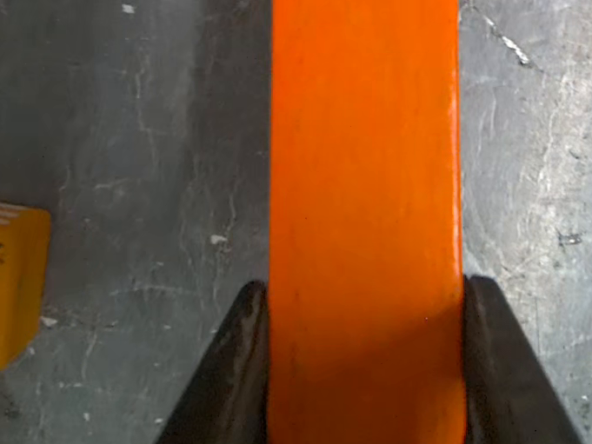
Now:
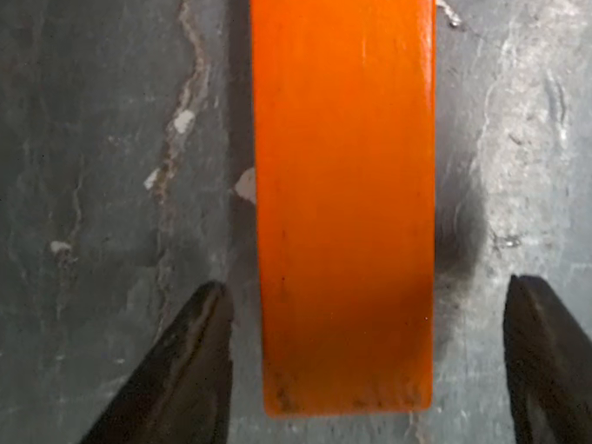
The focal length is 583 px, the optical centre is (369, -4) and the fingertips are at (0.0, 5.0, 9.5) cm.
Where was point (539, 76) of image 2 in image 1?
[591, 103]
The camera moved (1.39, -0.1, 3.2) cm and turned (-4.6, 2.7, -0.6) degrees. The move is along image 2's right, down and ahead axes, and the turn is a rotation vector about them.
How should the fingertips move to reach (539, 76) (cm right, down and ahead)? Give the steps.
In image 1: (591, 103)
Lens distortion: small, but non-square pixels can throw off triangulation
Depth: about 10.6 cm
Right of the camera = (x - centre x) * depth / focal length = (539 - 369) * 10.6 / 583 = 3.1 cm
Down from the camera = (y - centre y) * depth / focal length = (76 - (-4)) * 10.6 / 583 = 1.5 cm
From the fingertips = (right, down, depth) - fingertips = (3.1, 1.5, 10.6) - (0.0, 5.0, 9.5) = (3.1, -3.5, 1.1) cm
Between the fingers? no
